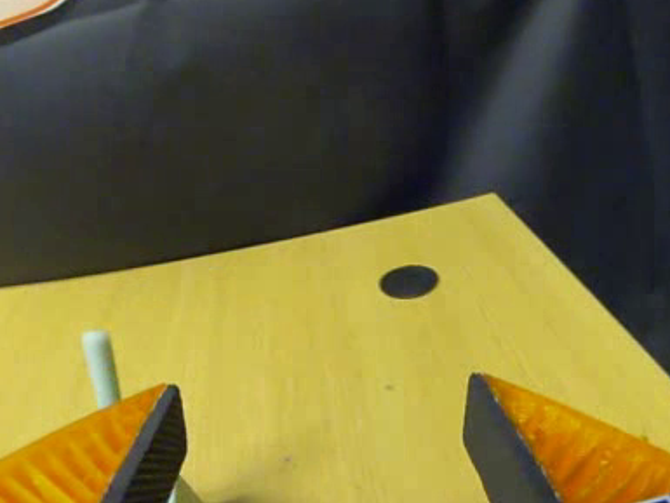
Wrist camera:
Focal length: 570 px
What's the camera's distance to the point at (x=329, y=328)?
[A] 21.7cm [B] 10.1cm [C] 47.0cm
C
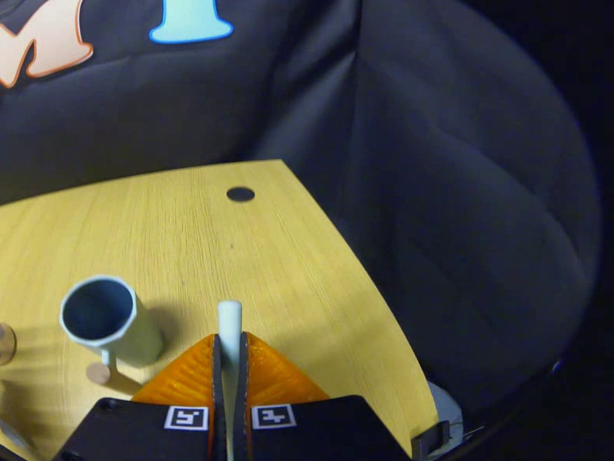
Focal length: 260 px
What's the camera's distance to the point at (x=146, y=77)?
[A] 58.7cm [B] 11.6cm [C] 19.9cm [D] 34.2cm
D
